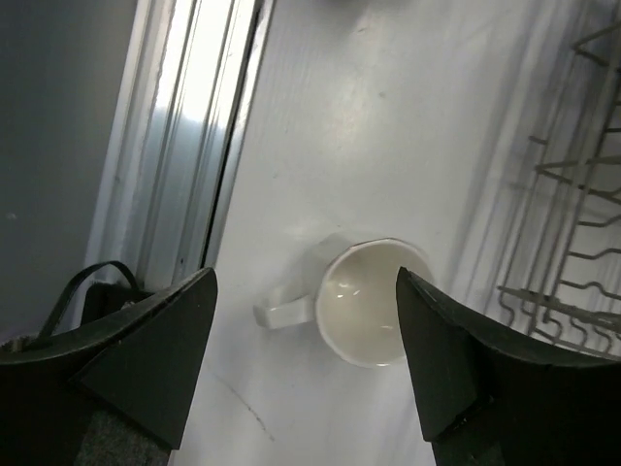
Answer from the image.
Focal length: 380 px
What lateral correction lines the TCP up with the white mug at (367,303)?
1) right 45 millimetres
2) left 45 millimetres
1
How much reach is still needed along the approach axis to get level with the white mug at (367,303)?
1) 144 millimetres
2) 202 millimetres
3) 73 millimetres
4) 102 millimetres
3
